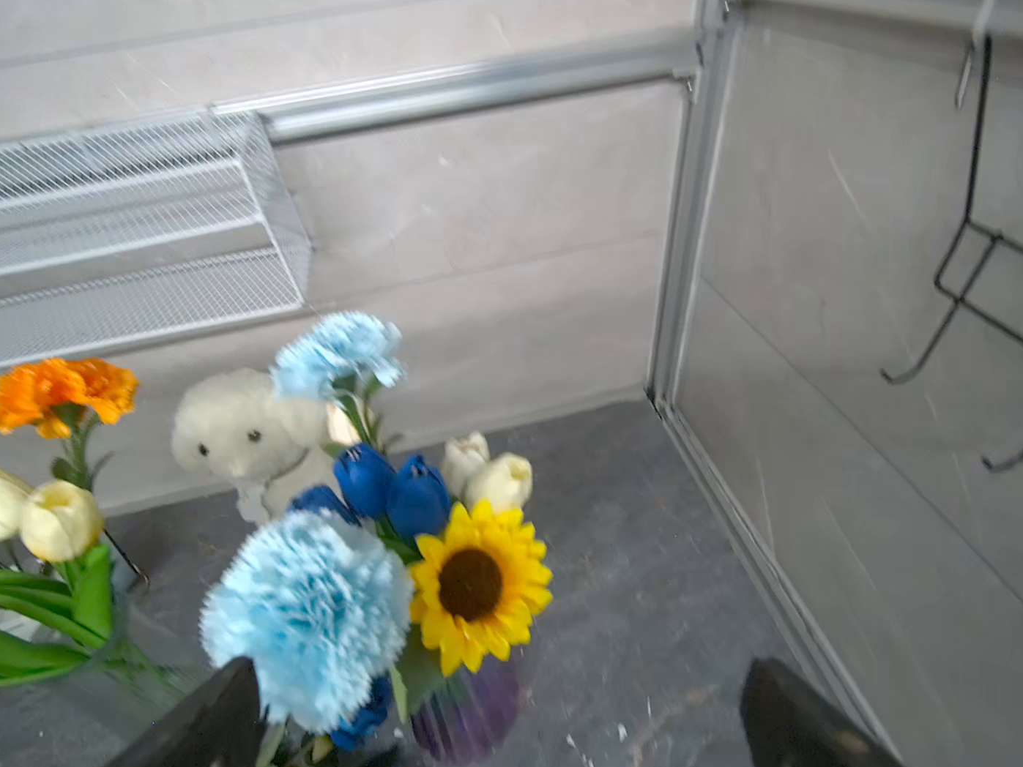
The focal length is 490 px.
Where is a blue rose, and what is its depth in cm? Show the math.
Pixel: (364, 472)
Opposite edges: (343, 452), (386, 505)
Size in pixels = √((386 − 343)² + (505 − 452)²) = 68 px
Physical size ≈ 3.7 cm
Depth = focal length × physical size / size in pixels = 490 × 3.7 / 68 = 26.7 cm
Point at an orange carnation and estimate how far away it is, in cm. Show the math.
Pixel: (91, 383)
Opposite edges: (60, 358), (60, 438)
Size in pixels = 438 − 358 = 80 px
Physical size ≈ 5.0 cm
Depth = focal length × physical size / size in pixels = 490 × 5.0 / 80 = 30.6 cm
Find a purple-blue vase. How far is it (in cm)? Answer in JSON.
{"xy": [461, 724], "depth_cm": 38.7}
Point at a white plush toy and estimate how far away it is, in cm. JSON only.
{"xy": [247, 435], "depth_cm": 49.0}
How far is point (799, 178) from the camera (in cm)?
44.3
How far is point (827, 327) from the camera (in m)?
0.436
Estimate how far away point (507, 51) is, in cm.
46.8
